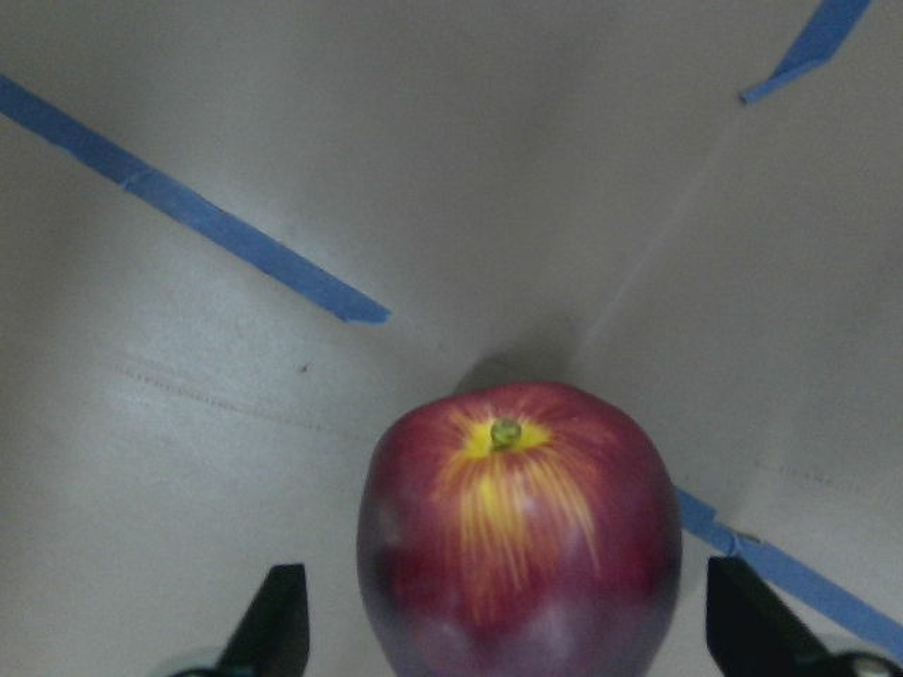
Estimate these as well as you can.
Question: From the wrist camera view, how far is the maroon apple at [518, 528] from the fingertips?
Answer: 4.4 cm

